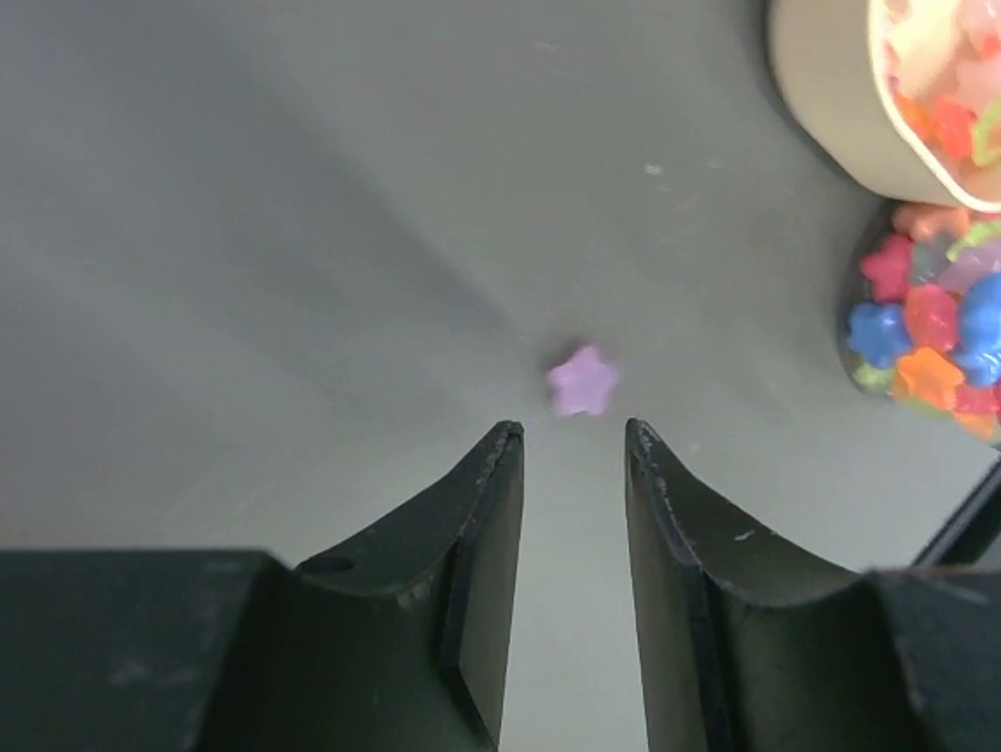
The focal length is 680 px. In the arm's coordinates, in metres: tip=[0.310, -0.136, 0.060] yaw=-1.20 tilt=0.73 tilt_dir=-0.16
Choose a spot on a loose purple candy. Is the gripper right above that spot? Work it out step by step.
Loose purple candy: at (582, 380)
Spot straight below the gripper: (503, 380)
Offset right in the picture ~ 0.023 m
Offset up in the picture ~ -0.002 m
Picture right, in the arm's axes = (cos(yaw), sin(yaw)) = (cos(-1.20), sin(-1.20)) = (0.362, -0.932)
Picture up, in the arm's axes = (-sin(yaw), cos(yaw)) = (0.932, 0.362)
Move = offset right * picture right + offset up * picture up = 0.023 * (0.362, -0.932) + (-0.002) * (0.932, 0.362) = (0.006, -0.022) m
Target = tip + move = (0.310, -0.136) + (0.006, -0.022) = (0.316, -0.158) m
Distance to move = sqrt(0.006**2 + (-0.022)**2) = 0.023 m
Lined up (within 0.02 m)? 0.023 >= 0.02, so no
